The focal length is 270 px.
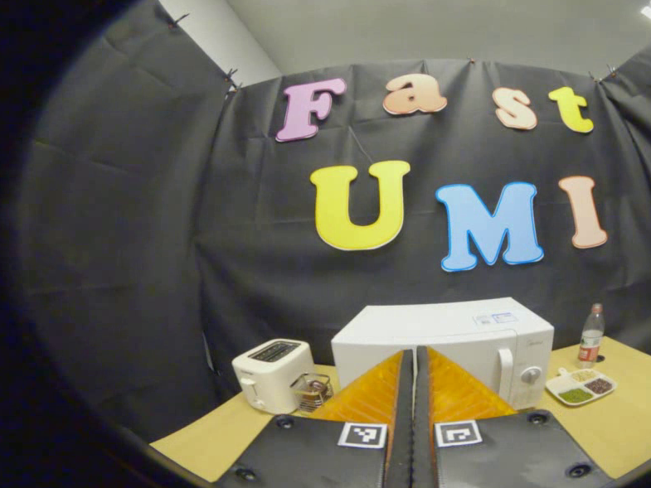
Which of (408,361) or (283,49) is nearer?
(408,361)

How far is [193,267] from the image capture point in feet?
3.284

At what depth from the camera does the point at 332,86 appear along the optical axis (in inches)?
40.62

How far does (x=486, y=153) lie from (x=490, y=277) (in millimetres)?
513

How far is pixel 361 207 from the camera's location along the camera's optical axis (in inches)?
34.98

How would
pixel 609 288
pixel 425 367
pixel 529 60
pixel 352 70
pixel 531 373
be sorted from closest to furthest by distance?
1. pixel 425 367
2. pixel 531 373
3. pixel 609 288
4. pixel 352 70
5. pixel 529 60

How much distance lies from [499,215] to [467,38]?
2.207 m

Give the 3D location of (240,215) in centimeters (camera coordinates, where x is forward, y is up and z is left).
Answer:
(101.0, 11.7, 34.3)

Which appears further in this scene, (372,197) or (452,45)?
(452,45)

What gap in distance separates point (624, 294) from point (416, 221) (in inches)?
36.32

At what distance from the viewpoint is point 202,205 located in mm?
1072

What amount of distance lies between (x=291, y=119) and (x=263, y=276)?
2.458 ft

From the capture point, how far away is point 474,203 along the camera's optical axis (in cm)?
76.6

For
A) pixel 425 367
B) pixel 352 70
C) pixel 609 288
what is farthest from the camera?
pixel 352 70

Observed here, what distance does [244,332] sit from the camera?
97.9 cm

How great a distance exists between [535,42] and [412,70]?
1.763 metres

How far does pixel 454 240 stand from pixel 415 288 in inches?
8.72

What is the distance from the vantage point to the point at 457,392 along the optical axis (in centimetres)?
8.8

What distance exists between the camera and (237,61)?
182.2cm

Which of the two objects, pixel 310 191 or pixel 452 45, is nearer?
pixel 310 191

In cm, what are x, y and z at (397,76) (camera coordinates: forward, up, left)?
(94.0, 85.4, -26.2)

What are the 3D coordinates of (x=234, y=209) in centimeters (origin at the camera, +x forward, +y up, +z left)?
(102.2, 14.8, 37.5)

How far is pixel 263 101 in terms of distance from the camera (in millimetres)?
1112
